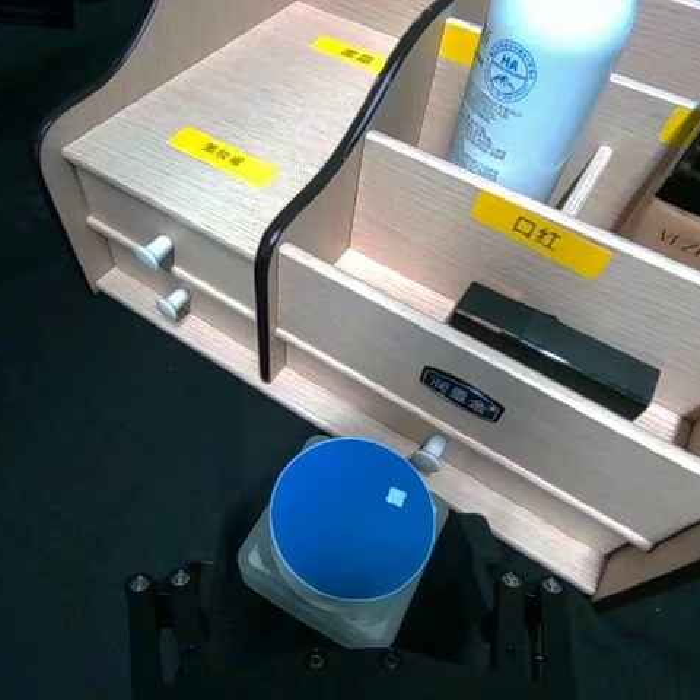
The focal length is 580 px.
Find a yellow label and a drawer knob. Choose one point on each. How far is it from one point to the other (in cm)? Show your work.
Yellow label: at (511, 219), depth ≈ 20.4 cm
Drawer knob: at (153, 255), depth ≈ 23.4 cm
Difference in the image plane ≈ 13.6 cm
Depth difference = 23.4 - 20.4 = 3.0 cm
Straight-line distance = √(difference in the image plane² + depth difference²) = √(13.6² + 3.0²) = 13.9 cm
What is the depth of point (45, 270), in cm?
30.4
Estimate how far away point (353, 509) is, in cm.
18.5
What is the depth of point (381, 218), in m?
0.239
